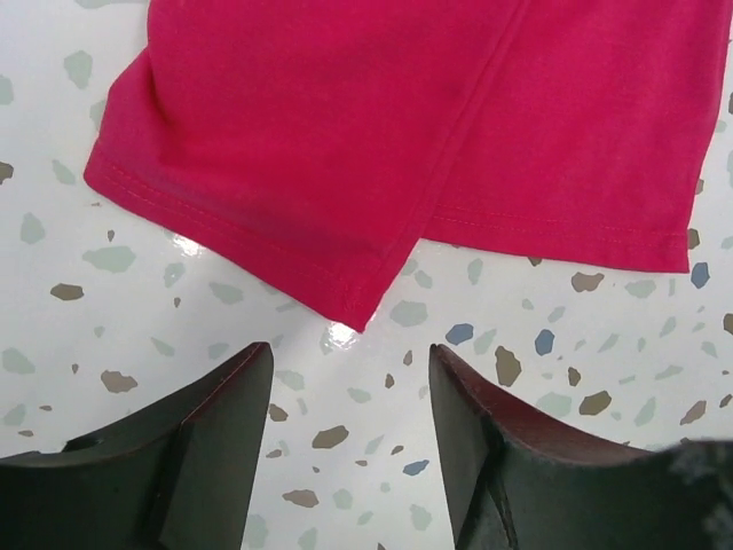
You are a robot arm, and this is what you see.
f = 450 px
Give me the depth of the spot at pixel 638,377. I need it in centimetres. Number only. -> 27.0
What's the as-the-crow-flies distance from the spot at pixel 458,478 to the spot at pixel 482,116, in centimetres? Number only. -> 16.9
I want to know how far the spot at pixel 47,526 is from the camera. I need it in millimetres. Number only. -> 50
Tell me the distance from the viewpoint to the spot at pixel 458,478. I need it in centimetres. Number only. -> 10.1
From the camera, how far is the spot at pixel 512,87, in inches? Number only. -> 8.3
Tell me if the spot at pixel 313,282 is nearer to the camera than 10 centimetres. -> no
